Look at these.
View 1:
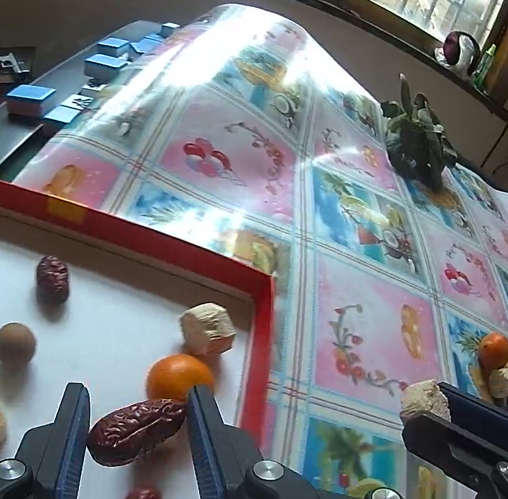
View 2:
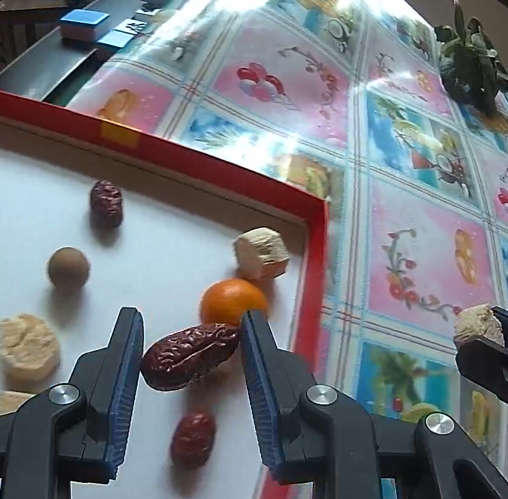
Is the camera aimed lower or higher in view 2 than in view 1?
Lower.
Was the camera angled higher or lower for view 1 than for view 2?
Higher.
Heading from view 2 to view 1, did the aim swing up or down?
Up.
